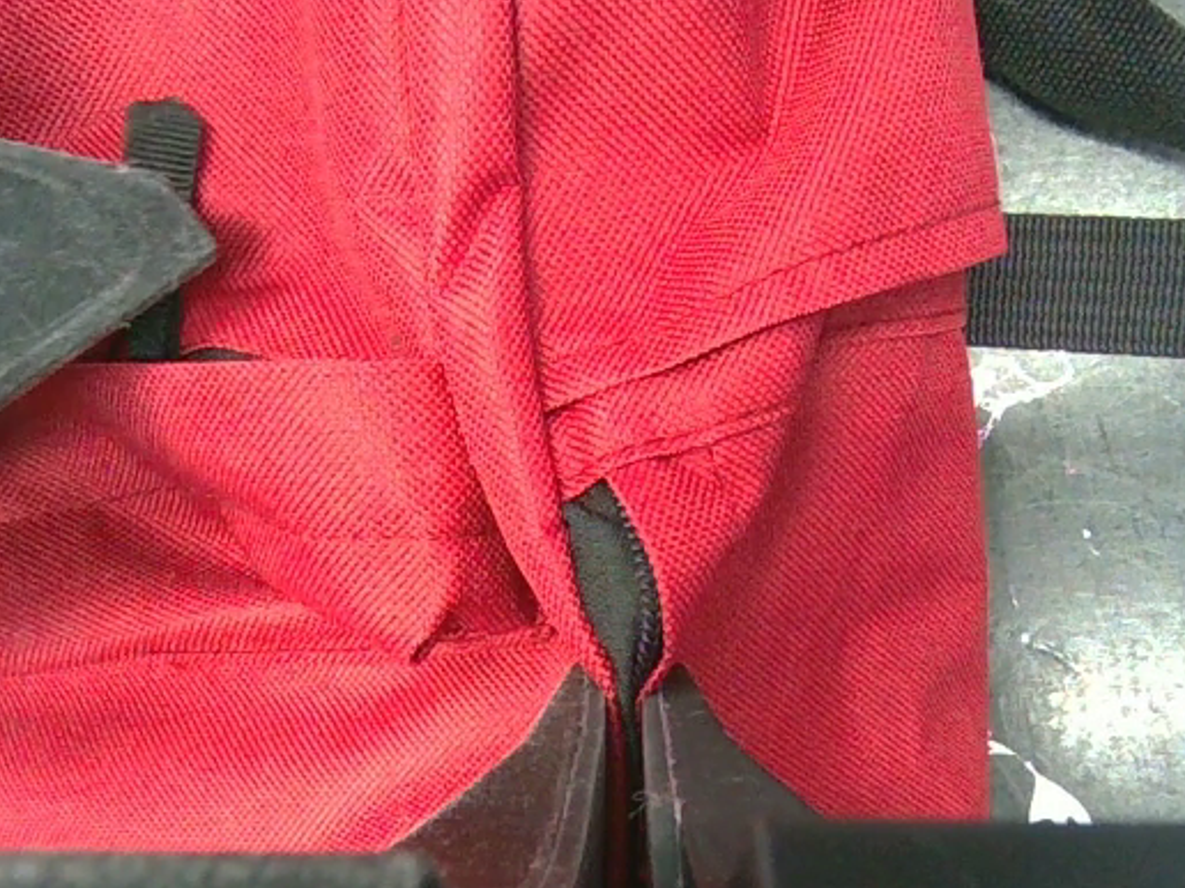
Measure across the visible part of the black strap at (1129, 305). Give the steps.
True size: about 2.5 cm
Edges: (1127, 354), (1133, 219)
Size in pixels = sqrt((1133 - 1127)^2 + (354 - 219)^2) = 135 px
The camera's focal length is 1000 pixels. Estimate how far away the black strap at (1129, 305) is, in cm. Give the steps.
Depth = focal length * true size / size in pixels = 1000 * 2.5 / 135 = 18.5 cm
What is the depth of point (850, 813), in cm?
15.4
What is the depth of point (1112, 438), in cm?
19.7
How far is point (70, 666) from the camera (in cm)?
16.4
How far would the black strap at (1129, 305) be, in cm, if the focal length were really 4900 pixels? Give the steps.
Depth = focal length * true size / size in pixels = 4900 * 2.5 / 135 = 90.7 cm
